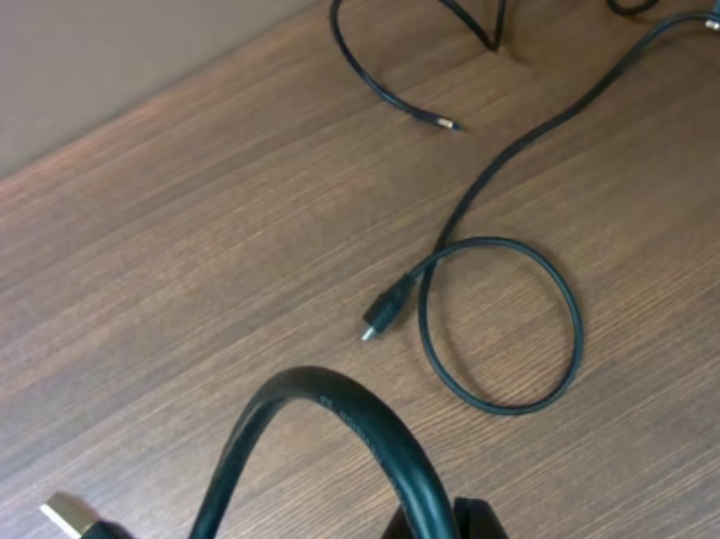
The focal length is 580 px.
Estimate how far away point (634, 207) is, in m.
0.41
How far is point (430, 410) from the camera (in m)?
0.37
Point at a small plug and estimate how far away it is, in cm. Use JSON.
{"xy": [384, 310], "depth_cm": 38.4}
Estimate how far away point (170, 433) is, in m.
0.38
